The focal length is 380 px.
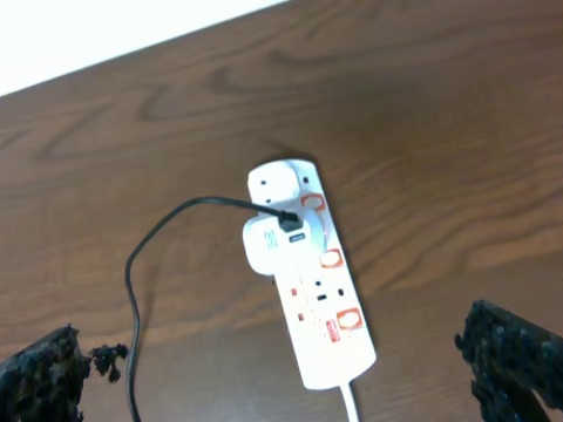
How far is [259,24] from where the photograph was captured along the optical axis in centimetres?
45.5

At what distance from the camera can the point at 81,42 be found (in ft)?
1.420

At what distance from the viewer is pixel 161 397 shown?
1.165ft

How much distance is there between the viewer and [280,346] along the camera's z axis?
14.02 inches

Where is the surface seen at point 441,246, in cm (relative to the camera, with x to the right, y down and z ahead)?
(14.9, 3.3, 36.5)

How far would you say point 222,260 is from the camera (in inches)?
15.13

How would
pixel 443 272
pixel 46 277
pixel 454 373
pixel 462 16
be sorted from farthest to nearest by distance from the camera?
pixel 462 16, pixel 46 277, pixel 443 272, pixel 454 373

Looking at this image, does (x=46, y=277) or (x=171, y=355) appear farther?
(x=46, y=277)

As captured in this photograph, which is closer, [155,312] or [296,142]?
[155,312]

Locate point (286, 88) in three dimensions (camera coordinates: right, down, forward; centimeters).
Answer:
(0.5, -13.8, 42.8)

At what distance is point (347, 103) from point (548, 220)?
220 millimetres

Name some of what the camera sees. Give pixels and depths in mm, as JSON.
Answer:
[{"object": "strip", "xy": [320, 298], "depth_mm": 337}]

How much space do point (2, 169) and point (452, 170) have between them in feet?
1.687

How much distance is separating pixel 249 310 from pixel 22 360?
0.994ft

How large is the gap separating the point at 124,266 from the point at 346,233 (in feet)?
0.764

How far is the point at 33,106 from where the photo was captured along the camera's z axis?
464 mm

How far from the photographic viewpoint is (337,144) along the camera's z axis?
404 mm

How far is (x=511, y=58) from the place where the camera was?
408 millimetres
